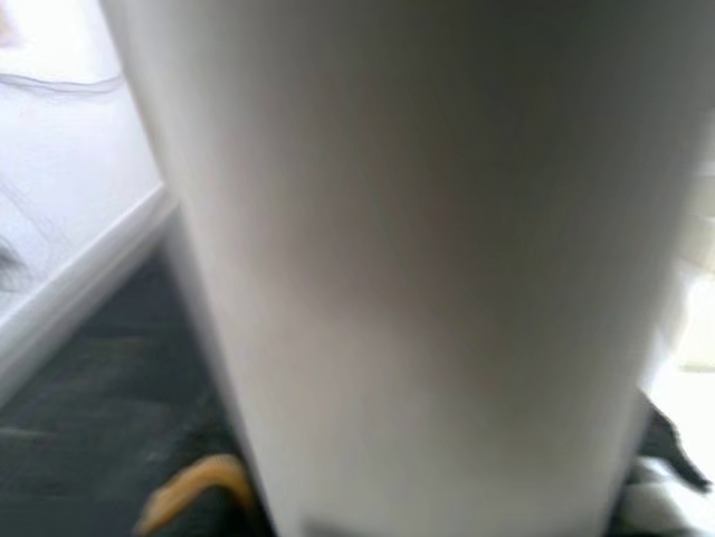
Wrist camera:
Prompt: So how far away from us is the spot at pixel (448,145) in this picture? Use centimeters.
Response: 4.6 cm

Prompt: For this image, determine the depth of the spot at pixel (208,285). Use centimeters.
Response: 6.3 cm

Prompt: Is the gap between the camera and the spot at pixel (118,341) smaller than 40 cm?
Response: yep

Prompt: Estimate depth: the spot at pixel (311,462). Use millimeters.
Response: 67 mm

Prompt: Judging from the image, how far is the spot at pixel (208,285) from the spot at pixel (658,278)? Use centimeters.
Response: 6.2 cm

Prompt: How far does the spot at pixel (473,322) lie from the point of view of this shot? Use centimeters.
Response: 5.4 cm

